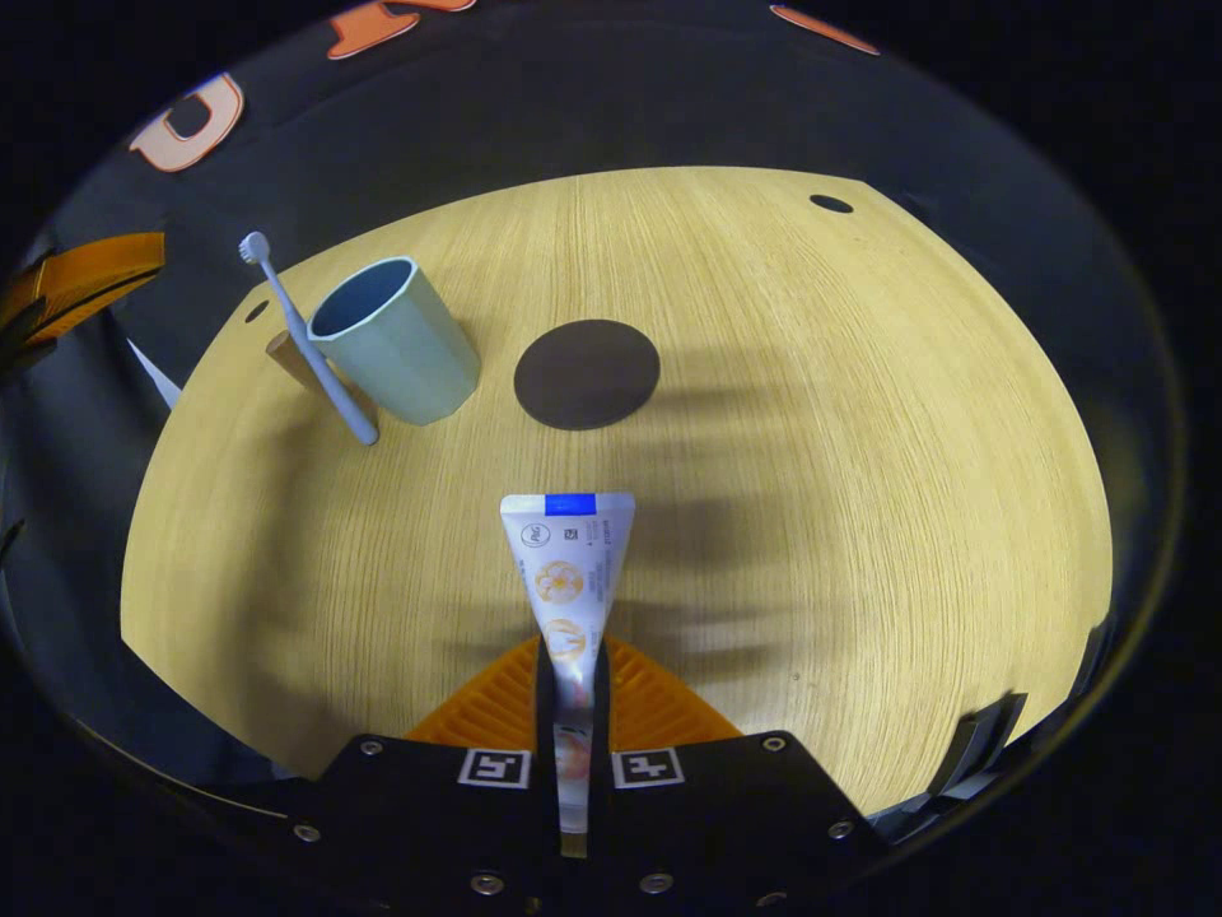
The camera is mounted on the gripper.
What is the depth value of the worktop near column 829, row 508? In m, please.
0.174 metres.

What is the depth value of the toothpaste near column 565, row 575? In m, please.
0.116 metres.

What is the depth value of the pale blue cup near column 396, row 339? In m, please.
0.190 metres.

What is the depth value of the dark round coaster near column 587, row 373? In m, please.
0.241 metres.

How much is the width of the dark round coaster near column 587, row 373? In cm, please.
9.0 centimetres.

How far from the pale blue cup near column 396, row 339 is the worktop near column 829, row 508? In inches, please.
9.3 inches.

